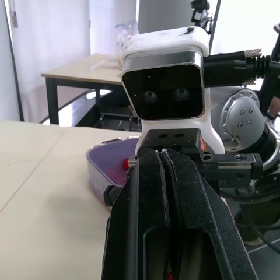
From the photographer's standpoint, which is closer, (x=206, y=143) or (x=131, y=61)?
(x=131, y=61)

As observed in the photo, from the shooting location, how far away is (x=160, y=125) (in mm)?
156

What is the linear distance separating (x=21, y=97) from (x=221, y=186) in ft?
3.891

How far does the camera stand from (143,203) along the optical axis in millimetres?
61

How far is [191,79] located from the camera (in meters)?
0.121

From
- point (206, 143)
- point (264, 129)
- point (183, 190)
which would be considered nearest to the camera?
point (183, 190)

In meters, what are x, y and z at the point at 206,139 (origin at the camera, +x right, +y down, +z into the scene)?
(0.046, -0.001, 0.159)

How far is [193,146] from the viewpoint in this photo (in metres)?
0.134

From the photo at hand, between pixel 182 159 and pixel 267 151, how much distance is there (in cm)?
21.8

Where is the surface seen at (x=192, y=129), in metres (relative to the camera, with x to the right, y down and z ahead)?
(0.035, -0.007, 0.151)

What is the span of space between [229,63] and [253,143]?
0.498 ft

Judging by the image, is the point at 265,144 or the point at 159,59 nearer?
the point at 159,59

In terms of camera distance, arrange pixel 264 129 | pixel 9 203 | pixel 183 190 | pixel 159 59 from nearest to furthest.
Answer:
pixel 183 190 → pixel 159 59 → pixel 264 129 → pixel 9 203

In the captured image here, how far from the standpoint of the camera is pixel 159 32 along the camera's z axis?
127 millimetres

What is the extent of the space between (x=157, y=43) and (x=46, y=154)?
484 mm

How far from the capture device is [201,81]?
121mm

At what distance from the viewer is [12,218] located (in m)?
0.364

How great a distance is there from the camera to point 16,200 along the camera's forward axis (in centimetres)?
40.0

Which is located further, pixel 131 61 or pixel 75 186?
pixel 75 186

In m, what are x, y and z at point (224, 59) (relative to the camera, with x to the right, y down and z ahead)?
(0.044, -0.042, 0.119)

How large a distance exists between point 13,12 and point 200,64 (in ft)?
4.025

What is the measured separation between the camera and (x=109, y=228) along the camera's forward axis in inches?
2.38

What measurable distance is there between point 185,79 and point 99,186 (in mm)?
307
